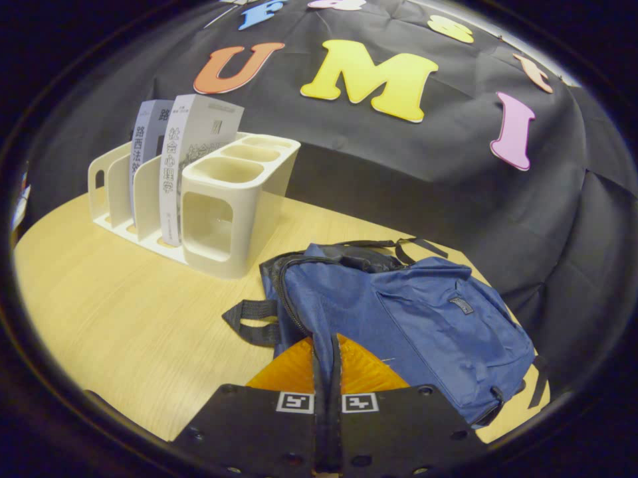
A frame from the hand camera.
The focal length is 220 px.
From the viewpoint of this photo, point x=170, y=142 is 21.9 centimetres away.
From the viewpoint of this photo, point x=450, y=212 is 57.8 centimetres away.
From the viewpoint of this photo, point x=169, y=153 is 23.0 centimetres away.
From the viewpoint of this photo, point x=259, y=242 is 31.7 centimetres away.
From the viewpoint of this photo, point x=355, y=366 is 9.4 centimetres away.
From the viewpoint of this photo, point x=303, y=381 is 8.0 centimetres away.
